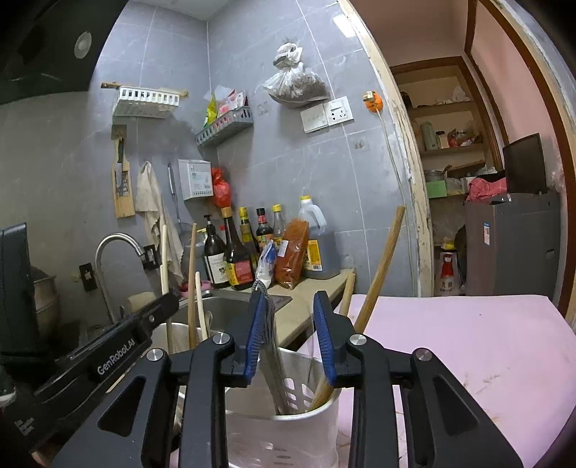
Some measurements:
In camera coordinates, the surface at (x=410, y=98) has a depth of 1416 mm.
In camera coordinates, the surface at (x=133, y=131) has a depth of 600 mm.
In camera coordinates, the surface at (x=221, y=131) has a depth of 766 mm.
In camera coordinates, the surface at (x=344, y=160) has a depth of 630 mm.
